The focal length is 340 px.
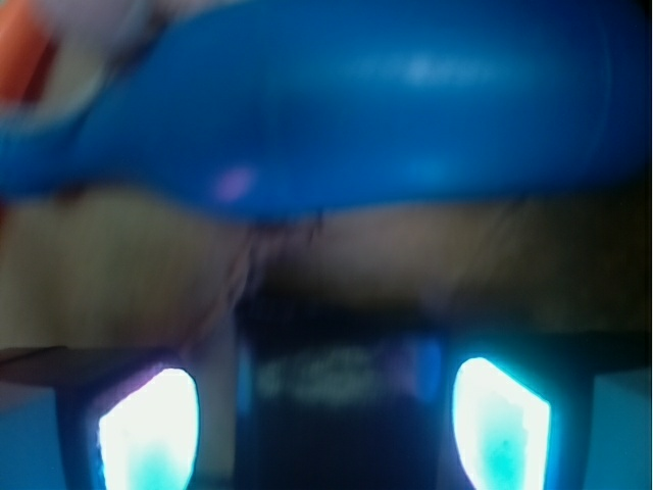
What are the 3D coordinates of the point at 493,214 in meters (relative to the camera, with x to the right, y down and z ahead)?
(0.044, -0.008, 0.080)

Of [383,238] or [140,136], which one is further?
[383,238]

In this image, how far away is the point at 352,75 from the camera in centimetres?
4.5

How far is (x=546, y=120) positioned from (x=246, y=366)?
0.08 m

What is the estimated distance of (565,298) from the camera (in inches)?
3.18

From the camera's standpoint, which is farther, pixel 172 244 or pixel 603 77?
pixel 172 244

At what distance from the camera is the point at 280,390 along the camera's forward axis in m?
0.09

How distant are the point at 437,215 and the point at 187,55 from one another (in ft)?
0.20

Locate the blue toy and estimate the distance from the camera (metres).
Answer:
(337, 102), 0.046 metres

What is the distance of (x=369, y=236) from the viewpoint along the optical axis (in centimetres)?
8.2

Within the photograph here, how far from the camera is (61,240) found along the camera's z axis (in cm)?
7.5

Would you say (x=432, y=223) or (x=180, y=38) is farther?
(x=432, y=223)

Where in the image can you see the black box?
(342, 393)

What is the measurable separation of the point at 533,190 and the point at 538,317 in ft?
0.15

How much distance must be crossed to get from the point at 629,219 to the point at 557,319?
3.0 centimetres

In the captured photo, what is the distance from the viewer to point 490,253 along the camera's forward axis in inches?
3.20

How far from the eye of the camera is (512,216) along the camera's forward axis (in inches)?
3.12

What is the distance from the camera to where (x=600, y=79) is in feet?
0.13

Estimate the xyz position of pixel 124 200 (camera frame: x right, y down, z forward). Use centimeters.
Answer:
(-4.2, -1.1, 7.5)
